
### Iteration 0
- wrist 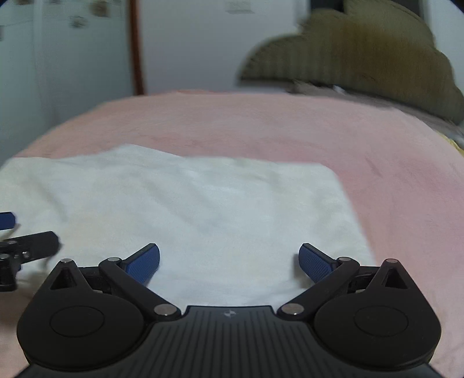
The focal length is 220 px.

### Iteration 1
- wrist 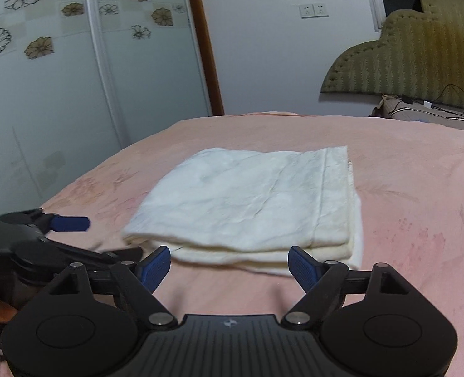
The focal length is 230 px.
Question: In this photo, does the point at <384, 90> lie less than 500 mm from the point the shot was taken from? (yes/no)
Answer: No.

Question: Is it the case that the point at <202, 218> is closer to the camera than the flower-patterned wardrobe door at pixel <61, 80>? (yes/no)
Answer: Yes.

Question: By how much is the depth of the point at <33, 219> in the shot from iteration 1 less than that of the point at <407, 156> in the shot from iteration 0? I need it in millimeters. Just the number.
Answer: 128

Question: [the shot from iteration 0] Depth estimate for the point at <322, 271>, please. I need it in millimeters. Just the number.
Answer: 102

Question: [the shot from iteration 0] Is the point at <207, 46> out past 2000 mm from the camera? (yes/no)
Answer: No.

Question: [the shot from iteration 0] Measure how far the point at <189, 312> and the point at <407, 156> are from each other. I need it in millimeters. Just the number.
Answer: 467

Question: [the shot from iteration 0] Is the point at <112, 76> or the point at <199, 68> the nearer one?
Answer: point at <112, 76>

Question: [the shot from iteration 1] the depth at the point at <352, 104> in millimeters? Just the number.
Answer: 1231

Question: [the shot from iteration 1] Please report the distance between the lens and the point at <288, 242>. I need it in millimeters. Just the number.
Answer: 204

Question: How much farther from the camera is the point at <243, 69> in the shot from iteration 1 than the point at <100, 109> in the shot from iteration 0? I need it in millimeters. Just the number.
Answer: 853

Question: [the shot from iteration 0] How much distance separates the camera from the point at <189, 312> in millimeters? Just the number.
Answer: 56

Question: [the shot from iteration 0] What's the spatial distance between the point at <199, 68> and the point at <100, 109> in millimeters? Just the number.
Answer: 970

